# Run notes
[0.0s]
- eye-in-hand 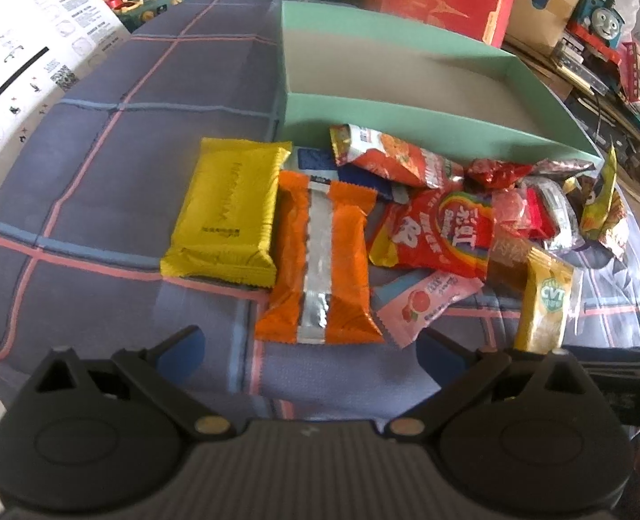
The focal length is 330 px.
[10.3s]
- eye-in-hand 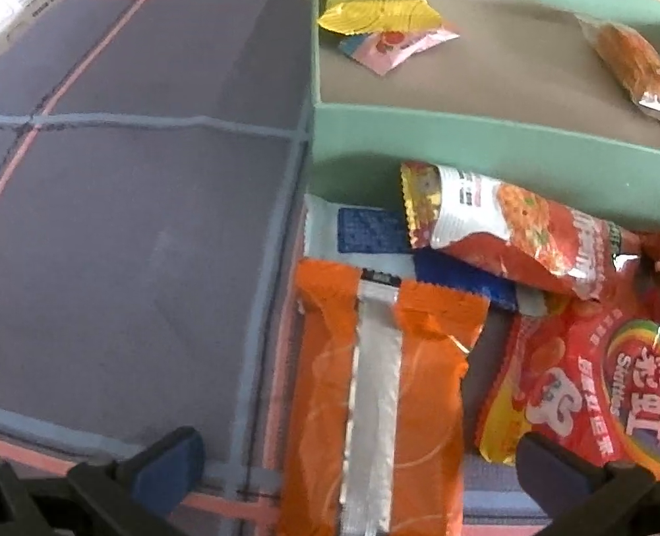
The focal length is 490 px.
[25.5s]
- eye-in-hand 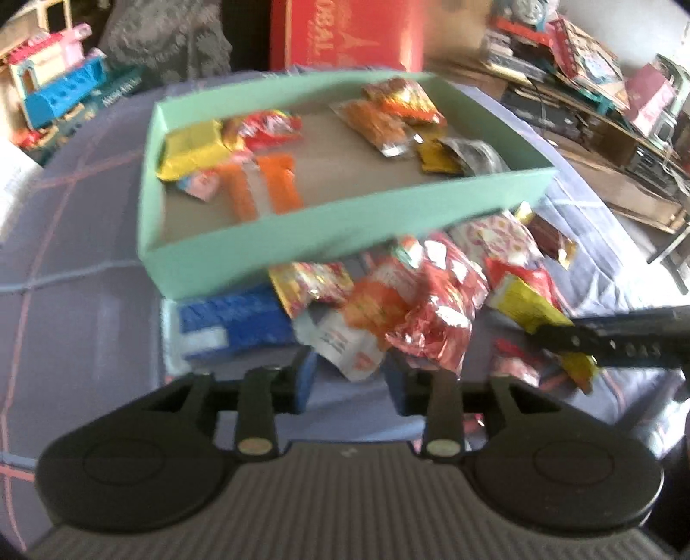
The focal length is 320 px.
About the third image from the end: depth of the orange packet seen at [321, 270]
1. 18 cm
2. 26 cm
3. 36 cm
1
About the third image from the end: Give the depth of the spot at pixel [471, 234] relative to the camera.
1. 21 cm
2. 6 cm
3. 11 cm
1
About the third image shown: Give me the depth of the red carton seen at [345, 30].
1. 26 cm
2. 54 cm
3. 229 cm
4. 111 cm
2
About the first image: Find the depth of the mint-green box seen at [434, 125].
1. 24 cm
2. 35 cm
1
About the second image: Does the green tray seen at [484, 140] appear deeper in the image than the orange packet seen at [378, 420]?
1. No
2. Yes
2
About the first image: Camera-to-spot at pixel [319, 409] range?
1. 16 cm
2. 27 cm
1
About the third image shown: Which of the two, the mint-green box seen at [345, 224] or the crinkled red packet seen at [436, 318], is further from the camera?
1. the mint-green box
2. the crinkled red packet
1
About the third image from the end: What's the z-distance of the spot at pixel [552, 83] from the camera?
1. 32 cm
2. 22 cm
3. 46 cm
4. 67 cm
4
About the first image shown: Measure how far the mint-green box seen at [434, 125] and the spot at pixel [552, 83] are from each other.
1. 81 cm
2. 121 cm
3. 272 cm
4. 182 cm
1
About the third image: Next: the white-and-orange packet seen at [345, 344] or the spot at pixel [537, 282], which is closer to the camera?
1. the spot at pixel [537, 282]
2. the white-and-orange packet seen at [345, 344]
2
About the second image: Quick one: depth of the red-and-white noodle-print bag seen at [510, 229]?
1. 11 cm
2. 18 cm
2
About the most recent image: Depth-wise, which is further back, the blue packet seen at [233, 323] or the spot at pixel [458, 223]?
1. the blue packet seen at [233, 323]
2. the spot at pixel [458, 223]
2
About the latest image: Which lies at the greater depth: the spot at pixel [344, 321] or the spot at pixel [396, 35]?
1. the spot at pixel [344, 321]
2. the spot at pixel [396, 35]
2
